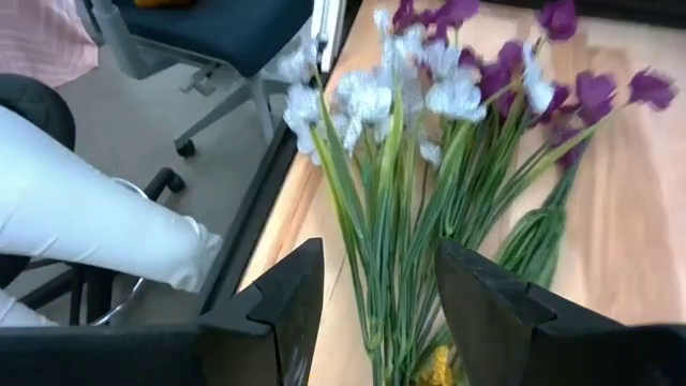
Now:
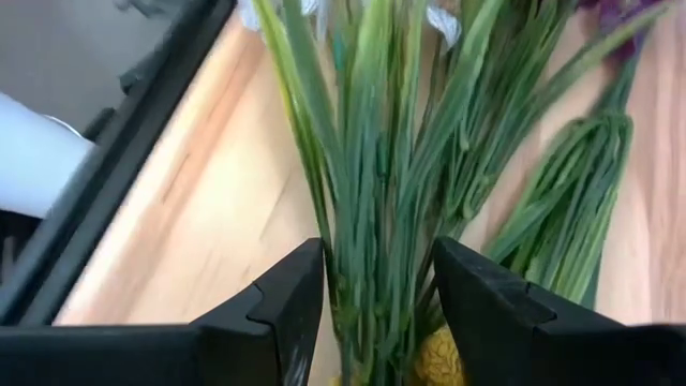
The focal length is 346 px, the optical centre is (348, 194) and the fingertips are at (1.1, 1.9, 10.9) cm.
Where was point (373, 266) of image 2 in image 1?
[389, 309]
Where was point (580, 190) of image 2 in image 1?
[524, 264]
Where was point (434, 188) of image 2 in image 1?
[427, 256]
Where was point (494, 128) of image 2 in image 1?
[469, 217]
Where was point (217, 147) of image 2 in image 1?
[297, 241]
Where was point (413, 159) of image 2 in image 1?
[411, 241]
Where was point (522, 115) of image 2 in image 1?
[490, 208]
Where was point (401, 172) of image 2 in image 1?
[403, 250]
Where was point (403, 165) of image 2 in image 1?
[404, 246]
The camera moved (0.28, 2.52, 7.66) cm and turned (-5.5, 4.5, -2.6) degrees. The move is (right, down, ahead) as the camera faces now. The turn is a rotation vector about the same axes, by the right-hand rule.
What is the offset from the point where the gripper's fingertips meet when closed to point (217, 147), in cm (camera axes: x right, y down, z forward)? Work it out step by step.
In image 1: (297, 241)
Lens distortion: small
Without the rotation = (297, 241) rotated by (5.5, -4.5, 2.6) degrees = (268, 205)
Shift in y = 205 - 147 = 58 px
Pixels from centre = 205 - 194 = 11 px
Depth = (focal length * move down - pixels from centre * move ahead) / shift = (346 * 2.52 - 11 * 7.66) / 58 = (871.92 - 84.26) / 58 = 787.66 / 58 = 13.6 cm
Right of the camera = (x - centre x) * depth / focal length = (217 - 348) * 13.6 / 346 = -5.1 cm
Down from the camera = (y - centre y) * depth / focal length = (147 - 194) * 13.6 / 346 = -1.8 cm
From the fingertips = (right, down, depth) - fingertips = (-5.1, -1.8, 13.6) - (1.1, 1.9, 10.9) = (-6.2, -3.7, 2.7) cm
Between the fingers? no
